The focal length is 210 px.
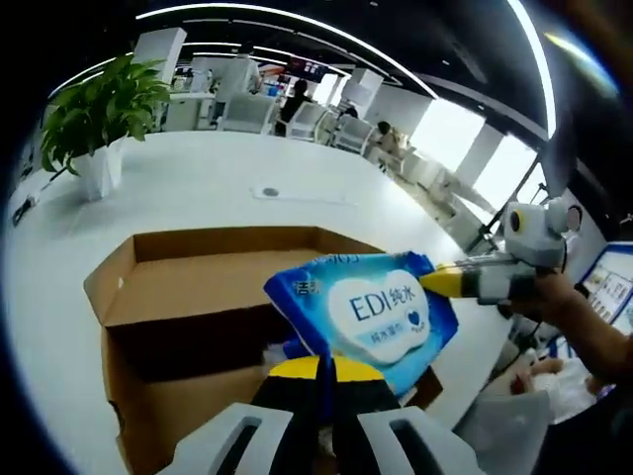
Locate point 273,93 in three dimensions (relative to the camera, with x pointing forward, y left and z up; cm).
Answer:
(357.5, 125.0, 384.4)

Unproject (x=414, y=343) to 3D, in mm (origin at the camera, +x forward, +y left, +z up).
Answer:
(150, -71, -68)

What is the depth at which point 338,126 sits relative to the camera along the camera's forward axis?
2.623 meters

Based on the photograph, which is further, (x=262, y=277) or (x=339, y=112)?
(x=339, y=112)

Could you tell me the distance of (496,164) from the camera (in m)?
2.822

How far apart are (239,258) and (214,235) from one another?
51 millimetres

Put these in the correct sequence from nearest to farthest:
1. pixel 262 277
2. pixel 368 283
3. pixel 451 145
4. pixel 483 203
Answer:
1. pixel 368 283
2. pixel 262 277
3. pixel 483 203
4. pixel 451 145

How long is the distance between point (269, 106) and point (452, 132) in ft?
13.391

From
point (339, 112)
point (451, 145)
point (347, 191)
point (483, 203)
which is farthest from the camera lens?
point (451, 145)

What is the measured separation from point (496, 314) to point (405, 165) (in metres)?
4.126

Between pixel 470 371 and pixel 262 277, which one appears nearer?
pixel 262 277

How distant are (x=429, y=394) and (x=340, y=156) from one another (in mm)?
1026

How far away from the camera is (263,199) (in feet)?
1.466

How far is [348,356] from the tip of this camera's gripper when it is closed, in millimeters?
19

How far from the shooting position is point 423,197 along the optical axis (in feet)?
12.426

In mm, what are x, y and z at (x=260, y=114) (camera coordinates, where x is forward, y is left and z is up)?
(1517, 619, 1346)

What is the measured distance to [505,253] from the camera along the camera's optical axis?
18.5cm

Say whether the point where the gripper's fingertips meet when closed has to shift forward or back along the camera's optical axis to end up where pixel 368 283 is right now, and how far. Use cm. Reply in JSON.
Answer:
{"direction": "forward", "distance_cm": 3.5}

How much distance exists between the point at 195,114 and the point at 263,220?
9.889 ft

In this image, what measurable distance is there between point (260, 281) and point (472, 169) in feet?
15.505

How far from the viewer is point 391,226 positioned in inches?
23.18

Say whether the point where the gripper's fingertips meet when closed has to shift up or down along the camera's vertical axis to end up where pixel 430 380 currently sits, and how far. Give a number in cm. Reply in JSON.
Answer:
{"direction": "down", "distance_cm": 8.0}

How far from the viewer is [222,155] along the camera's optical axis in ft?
1.793

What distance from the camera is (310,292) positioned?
0.130m

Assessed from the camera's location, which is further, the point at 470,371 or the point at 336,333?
the point at 470,371

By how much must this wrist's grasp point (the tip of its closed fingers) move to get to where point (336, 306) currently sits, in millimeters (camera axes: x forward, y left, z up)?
(10, -9, 20)

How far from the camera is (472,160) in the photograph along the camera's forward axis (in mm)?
3229
